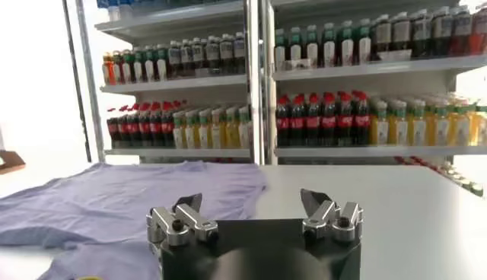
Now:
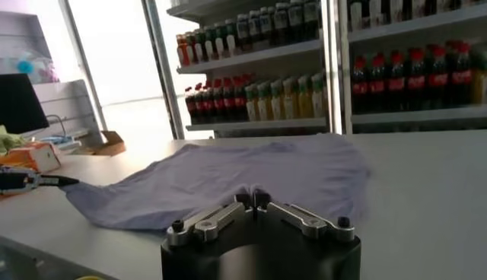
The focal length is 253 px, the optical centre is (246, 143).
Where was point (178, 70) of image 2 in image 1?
[101, 88]
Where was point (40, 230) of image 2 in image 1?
out of view
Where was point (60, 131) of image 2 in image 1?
out of view
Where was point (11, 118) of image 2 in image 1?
out of view
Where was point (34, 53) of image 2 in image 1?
out of view
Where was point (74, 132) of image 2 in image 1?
out of view
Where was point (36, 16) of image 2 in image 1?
out of view
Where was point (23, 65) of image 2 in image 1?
out of view
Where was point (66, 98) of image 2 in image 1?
out of view
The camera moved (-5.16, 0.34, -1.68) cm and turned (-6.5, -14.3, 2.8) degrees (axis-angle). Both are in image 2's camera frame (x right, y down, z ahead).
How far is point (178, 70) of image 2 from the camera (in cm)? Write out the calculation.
In image 1: (101, 88)
Lens distortion: small
Corrected for the turn = (101, 88) rotated by (6.5, 14.3, -2.8) degrees = (170, 70)
Disparity in x = 170 - 178 = -8 px, too small to triangulate
Estimated depth ~ 156.6 cm
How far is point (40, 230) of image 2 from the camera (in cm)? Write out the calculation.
In image 1: out of view, so can't triangulate
Estimated depth ~ 49.1 cm
